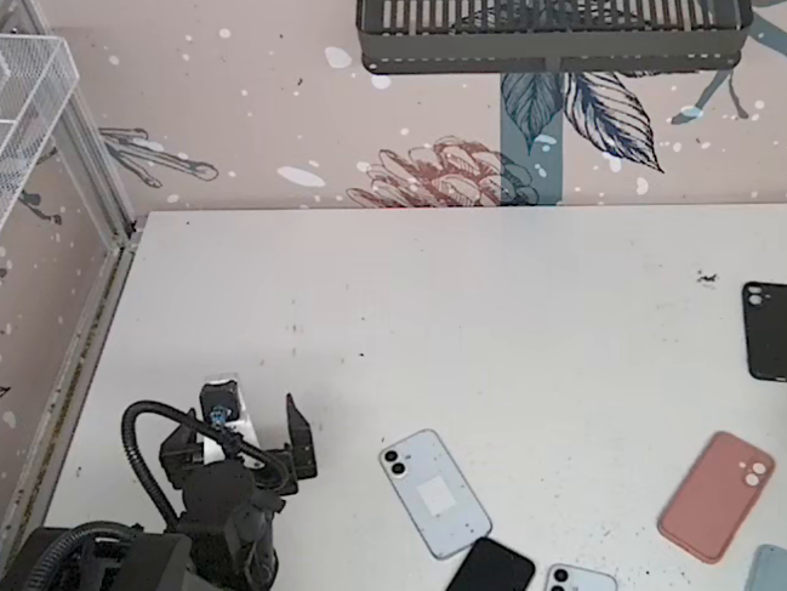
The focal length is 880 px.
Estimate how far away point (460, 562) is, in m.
0.911
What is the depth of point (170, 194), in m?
1.250
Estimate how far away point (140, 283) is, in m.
1.188
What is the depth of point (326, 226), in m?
1.253
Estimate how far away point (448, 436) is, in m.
1.006
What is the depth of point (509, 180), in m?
1.243
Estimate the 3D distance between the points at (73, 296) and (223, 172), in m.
0.260
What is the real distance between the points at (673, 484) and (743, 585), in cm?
12.5
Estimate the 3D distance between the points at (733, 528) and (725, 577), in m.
0.055
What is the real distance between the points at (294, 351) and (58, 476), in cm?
29.5
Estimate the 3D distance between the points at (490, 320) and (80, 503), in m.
0.514
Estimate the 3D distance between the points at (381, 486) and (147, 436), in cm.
25.7
